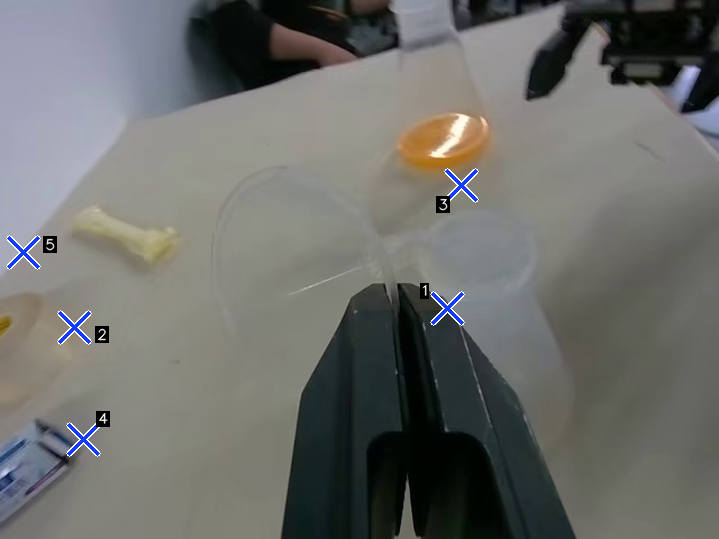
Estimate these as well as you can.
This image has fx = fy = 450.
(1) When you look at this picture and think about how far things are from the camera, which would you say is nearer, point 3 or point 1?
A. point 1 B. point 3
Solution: A.
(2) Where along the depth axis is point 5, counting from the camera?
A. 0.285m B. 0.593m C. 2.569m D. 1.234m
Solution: B.
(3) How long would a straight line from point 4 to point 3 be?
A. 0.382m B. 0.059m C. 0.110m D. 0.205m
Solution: A.
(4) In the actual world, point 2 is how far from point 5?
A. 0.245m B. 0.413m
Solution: A.
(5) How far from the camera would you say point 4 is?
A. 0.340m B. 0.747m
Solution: A.
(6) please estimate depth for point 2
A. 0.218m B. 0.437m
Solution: B.
